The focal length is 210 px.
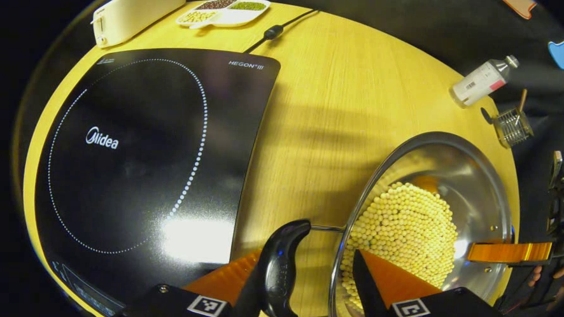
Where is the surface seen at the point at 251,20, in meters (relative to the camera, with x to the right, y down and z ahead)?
(-0.062, -0.259, 0.263)

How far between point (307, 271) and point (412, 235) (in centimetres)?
11.3

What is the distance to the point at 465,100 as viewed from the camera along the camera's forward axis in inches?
10.19

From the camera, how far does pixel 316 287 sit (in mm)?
146

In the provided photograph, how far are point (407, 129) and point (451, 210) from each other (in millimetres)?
133

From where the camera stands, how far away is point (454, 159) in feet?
0.476

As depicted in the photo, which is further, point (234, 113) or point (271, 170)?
point (271, 170)

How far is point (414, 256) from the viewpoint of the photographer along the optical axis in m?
0.150

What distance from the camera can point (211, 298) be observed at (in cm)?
6.4

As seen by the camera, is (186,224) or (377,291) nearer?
(377,291)

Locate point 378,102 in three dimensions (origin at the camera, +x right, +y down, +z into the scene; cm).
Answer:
(12.4, -8.6, 23.8)

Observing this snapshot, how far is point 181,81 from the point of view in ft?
0.504

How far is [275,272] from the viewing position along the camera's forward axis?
9.7 cm

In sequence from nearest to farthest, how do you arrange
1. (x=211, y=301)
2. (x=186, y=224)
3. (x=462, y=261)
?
(x=211, y=301)
(x=186, y=224)
(x=462, y=261)

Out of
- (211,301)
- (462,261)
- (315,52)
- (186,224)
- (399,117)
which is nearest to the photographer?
(211,301)

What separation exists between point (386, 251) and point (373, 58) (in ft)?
1.073

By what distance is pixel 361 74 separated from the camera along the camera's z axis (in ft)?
0.841

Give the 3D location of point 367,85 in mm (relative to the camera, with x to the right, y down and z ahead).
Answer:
(114, -117, 248)

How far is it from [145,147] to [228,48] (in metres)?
0.201

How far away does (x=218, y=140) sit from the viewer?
13.8 centimetres

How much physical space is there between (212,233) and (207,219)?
1.1 cm

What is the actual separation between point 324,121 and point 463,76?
0.507 meters

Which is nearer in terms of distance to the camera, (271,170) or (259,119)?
(259,119)
